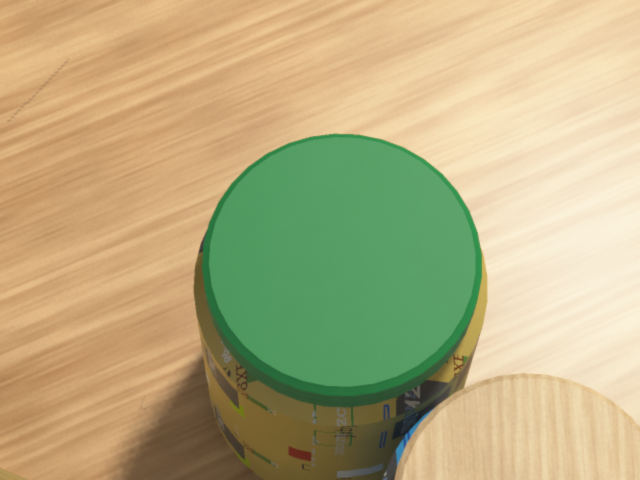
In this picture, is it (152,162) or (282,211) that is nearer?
(282,211)

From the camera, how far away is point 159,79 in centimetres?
63.4

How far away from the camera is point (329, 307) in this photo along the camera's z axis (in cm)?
48.1

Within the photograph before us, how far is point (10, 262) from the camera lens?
0.609 meters

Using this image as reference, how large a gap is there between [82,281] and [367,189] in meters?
0.149

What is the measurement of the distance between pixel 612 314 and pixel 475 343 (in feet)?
0.392

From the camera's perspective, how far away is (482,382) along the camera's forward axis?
48.1cm

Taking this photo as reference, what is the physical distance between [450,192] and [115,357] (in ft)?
0.512

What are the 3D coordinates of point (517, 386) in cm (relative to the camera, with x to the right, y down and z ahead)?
(5.3, 3.9, 48.0)

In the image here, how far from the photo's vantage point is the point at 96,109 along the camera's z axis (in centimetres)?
63.0

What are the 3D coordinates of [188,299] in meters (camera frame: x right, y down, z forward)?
(-0.045, 0.020, 0.604)

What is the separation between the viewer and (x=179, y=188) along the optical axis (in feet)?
2.032

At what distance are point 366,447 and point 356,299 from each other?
5.4cm

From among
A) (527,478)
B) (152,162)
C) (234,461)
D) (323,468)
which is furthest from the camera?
(152,162)

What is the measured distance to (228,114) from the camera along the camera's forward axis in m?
0.630

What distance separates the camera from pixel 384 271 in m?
0.485

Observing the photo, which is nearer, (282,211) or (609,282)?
(282,211)
